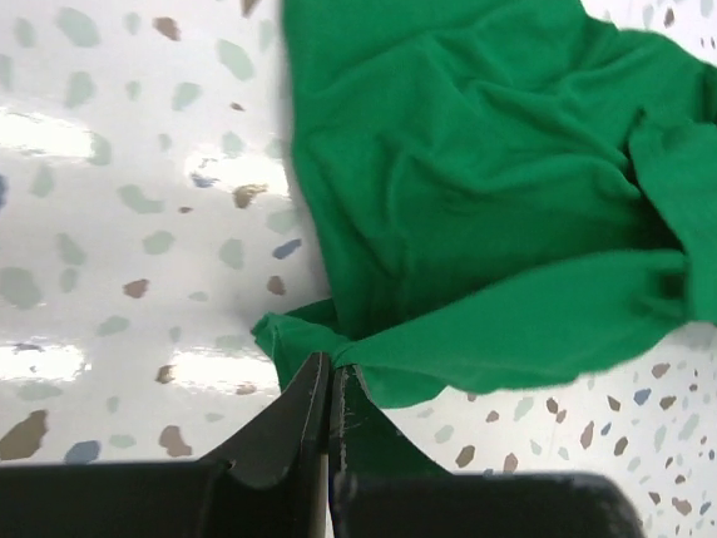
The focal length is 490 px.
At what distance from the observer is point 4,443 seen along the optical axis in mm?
213

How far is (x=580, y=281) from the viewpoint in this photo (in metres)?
0.290

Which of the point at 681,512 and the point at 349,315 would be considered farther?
the point at 681,512

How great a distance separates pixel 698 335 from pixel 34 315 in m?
0.458

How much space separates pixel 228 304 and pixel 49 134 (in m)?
0.107

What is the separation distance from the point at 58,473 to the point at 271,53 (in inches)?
9.50

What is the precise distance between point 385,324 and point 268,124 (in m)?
0.121

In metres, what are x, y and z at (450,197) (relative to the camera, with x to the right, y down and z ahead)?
(0.050, -0.039, 0.265)

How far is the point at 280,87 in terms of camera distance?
0.244 m

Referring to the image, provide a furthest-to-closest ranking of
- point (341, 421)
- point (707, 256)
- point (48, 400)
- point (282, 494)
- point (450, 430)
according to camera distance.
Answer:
point (707, 256) → point (450, 430) → point (48, 400) → point (341, 421) → point (282, 494)

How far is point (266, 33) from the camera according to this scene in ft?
0.785

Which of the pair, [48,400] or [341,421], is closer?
[341,421]

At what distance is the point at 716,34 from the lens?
0.362m

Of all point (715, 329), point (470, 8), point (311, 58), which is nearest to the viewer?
point (311, 58)

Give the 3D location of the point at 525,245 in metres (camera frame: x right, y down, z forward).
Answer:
(0.096, -0.014, 0.281)

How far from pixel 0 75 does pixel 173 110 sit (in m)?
0.067

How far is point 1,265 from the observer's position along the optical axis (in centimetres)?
20.7

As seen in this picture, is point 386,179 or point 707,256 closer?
point 386,179

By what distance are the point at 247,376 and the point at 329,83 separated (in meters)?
0.156

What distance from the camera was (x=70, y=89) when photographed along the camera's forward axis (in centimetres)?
21.0

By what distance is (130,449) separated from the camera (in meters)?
0.233

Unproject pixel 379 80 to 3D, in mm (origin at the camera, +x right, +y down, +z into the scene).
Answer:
(11, -96, 252)

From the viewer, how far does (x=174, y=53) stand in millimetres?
225
